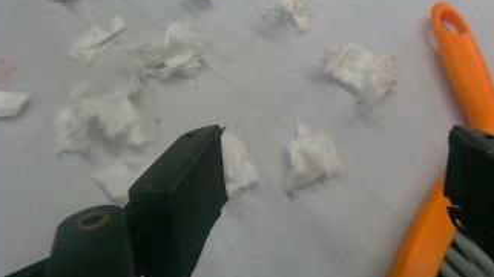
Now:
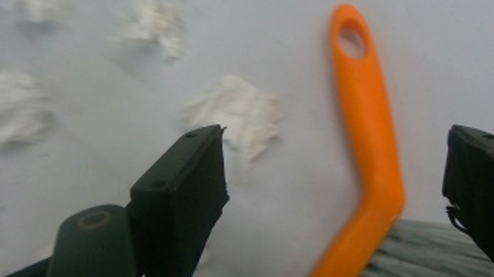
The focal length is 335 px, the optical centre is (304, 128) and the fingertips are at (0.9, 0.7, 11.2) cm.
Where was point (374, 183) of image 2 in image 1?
[480, 121]
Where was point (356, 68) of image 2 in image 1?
[455, 41]
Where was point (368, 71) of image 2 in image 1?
[465, 43]
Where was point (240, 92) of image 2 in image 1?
[360, 54]
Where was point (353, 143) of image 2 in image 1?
[457, 92]
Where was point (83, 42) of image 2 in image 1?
[231, 16]
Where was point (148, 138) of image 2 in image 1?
[282, 82]
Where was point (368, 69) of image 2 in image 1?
[465, 42]
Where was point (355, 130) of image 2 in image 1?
[458, 83]
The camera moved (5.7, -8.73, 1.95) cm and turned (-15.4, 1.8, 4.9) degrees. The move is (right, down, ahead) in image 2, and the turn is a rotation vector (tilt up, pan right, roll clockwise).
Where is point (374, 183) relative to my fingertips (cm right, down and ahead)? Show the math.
In image 1: (480, 121)
Lens distortion: small
Corrected for the turn = (480, 121) rotated by (15.4, -1.8, -4.9) degrees = (470, 14)
Parallax in y = 14 - 183 = -169 px
Pixels from centre = 14 - 128 = -114 px
Depth = (focal length · move down - pixels from centre · move ahead) / parallax = (335 · (-8.73) - (-114) · 1.95) / (-169) = (-2924.55 - (-222.3)) / (-169) = -2702.25 / (-169) = 16.0 cm
Right of the camera = (x - centre x) · depth / focal length = (374 - 304) · 16.0 / 335 = 3.3 cm
Down from the camera = (y - centre y) · depth / focal length = (183 - 128) · 16.0 / 335 = 2.6 cm
From the fingertips = (right, down, depth) - fingertips = (3.3, 2.6, 16.0) - (0.9, 0.7, 11.2) = (2.4, 1.9, 4.8) cm
Would the fingertips close on that exact spot? no
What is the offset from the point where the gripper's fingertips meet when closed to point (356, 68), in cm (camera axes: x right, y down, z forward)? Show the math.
In image 1: (455, 41)
Lens distortion: small
Corrected for the turn = (455, 41) rotated by (15.4, -1.8, -4.9) degrees = (447, -77)
Parallax in y = -77 - 68 = -145 px
Pixels from centre = -77 - 128 = -205 px
Depth = (focal length · move down - pixels from centre · move ahead) / parallax = (335 · (-8.73) - (-205) · 1.95) / (-145) = (-2924.55 - (-399.75)) / (-145) = -2524.8 / (-145) = 17.4 cm
Right of the camera = (x - centre x) · depth / focal length = (356 - 304) · 17.4 / 335 = 2.7 cm
Down from the camera = (y - centre y) · depth / focal length = (68 - 128) · 17.4 / 335 = -3.1 cm
From the fingertips = (right, down, depth) - fingertips = (2.7, -3.1, 17.4) - (0.9, 0.7, 11.2) = (1.8, -3.8, 6.2) cm
Would the fingertips close on that exact spot? no
